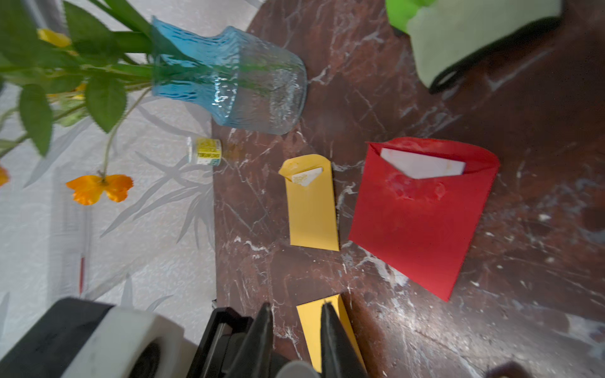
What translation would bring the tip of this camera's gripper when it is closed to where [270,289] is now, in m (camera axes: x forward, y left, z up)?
(0.332, 0.050, -0.135)

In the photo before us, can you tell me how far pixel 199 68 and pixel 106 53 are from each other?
88mm

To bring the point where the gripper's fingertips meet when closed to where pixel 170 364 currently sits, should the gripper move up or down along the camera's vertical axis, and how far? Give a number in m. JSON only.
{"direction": "down", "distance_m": 0.024}

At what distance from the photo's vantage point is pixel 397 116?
0.214 metres

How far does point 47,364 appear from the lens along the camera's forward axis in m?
0.067

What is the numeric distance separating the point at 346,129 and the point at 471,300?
0.643 ft

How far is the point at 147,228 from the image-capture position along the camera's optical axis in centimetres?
68.1

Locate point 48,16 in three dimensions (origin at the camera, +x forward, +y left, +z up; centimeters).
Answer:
(46.2, 53.6, 35.3)

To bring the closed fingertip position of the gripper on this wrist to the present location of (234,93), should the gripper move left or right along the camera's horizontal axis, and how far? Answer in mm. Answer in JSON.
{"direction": "left", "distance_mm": 79}

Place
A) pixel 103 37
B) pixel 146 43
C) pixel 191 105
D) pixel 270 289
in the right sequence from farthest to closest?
pixel 191 105 > pixel 270 289 > pixel 146 43 > pixel 103 37

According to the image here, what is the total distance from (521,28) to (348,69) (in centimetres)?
15.8

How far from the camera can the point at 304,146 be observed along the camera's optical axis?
1.101ft

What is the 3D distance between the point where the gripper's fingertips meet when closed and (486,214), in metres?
0.161

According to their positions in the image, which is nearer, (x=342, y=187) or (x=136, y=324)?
(x=136, y=324)

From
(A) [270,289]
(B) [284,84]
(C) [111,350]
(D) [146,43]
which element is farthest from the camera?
(A) [270,289]

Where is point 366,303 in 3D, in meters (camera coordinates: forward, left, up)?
(0.246, -0.082, -0.122)

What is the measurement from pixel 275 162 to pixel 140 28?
247 mm

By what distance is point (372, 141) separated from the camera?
237 mm

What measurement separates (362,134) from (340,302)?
0.195 m

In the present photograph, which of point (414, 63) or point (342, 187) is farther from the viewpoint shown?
point (342, 187)

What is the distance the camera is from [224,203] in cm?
64.6

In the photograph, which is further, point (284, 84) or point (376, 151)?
point (284, 84)

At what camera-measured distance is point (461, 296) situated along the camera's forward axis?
6.82 inches

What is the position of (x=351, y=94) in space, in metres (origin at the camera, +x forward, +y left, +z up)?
(0.260, -0.068, 0.110)

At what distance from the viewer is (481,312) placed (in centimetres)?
16.3

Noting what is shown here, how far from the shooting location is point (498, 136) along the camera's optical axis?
15.4cm

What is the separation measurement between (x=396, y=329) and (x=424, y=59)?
0.239 metres
